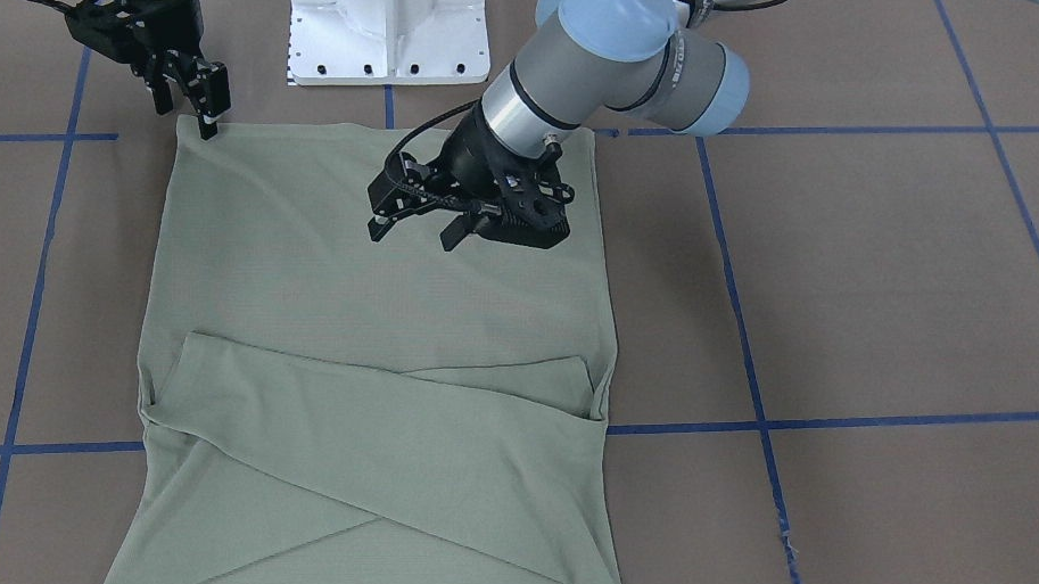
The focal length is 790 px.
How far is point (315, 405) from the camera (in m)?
0.833
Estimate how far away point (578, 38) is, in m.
0.559
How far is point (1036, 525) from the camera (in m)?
0.821
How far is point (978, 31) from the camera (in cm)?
112.5
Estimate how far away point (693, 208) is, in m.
0.973
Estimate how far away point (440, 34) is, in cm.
105.7
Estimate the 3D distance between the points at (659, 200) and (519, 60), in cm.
42.1
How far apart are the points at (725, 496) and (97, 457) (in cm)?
65.3
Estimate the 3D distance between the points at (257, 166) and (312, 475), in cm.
39.3
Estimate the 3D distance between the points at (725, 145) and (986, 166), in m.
0.339
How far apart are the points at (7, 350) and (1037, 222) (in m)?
1.235
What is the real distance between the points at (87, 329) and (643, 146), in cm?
70.8
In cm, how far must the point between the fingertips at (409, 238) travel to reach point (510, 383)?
19.6
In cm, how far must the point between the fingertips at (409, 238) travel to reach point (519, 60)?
22.9
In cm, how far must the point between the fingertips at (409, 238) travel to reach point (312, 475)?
26.2
